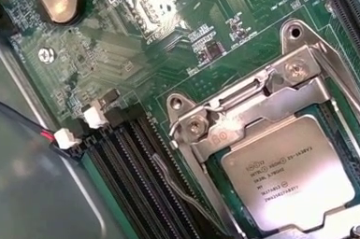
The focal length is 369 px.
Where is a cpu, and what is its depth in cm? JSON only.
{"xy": [295, 174], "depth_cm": 14.6}
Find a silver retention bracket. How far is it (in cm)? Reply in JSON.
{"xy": [293, 52], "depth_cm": 13.6}
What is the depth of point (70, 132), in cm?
16.8
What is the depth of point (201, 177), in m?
0.164
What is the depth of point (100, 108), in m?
0.176
